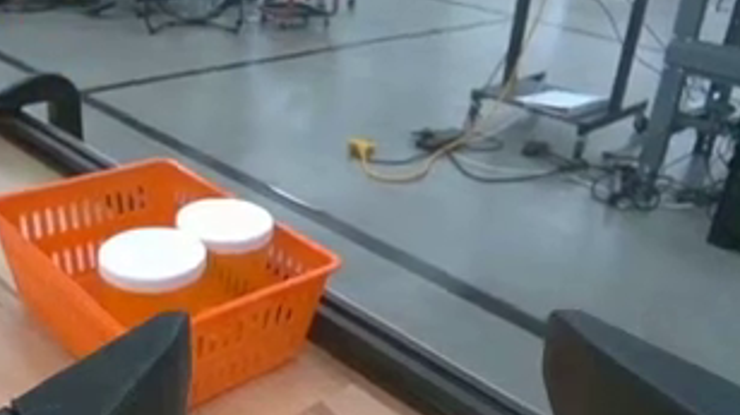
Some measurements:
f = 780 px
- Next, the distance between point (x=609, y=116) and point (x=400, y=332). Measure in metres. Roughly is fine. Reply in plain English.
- ~3.0 meters
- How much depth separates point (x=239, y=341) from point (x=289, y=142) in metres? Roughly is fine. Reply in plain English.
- by 2.7 meters
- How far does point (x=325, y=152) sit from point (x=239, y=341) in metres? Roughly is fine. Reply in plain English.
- That's roughly 2.6 meters.
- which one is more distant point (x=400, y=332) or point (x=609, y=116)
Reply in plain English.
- The more distant is point (x=609, y=116).
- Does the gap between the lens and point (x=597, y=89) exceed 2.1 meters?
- yep
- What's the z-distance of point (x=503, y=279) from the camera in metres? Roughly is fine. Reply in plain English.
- Maybe 2.2 meters.
